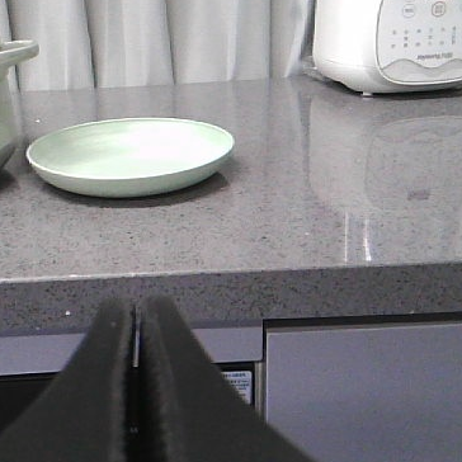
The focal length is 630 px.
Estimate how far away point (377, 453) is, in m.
0.488
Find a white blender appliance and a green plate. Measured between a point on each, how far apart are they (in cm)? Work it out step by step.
White blender appliance: pixel (405, 5), depth ≈ 77.3 cm
Green plate: pixel (128, 155), depth ≈ 64.1 cm
Offset in the image plane ≈ 38.4 cm
Depth offset = 77.3 - 64.1 = 13.2 cm
Distance = √(offset in the image plane² + depth offset²) = √(38.4² + 13.2²) = 40.6 cm
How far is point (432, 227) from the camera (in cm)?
46.5
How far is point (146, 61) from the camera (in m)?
1.008
